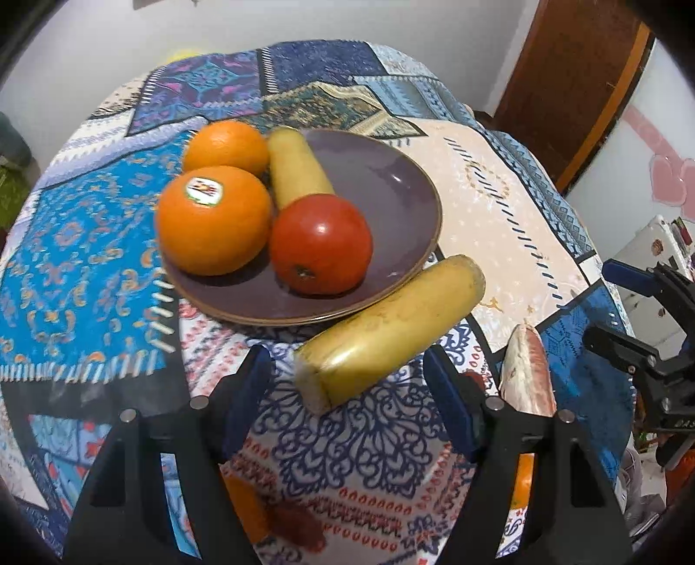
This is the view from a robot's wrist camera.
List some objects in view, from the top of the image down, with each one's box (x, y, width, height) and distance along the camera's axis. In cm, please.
- orange fruit: [182, 120, 87, 56]; 14.2 cm
- yellow cylindrical vegetable: [268, 126, 66, 84]; 15.3 cm
- purple plate: [163, 130, 279, 196]; 17.3 cm
- orange fruit: [155, 166, 117, 110]; 10.5 cm
- red tomato: [269, 194, 104, 101]; 11.1 cm
- yellow cylindrical vegetable: [295, 255, 190, 160]; 10.6 cm
- peeled white-red food piece: [500, 323, 57, 93]; 11.6 cm

